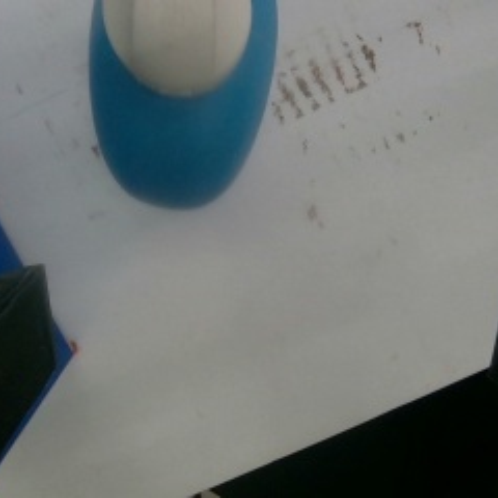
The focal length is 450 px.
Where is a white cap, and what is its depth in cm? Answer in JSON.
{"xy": [179, 38], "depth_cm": 9.7}
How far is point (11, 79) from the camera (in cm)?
27.3
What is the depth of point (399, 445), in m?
0.350
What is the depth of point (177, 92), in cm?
10.7
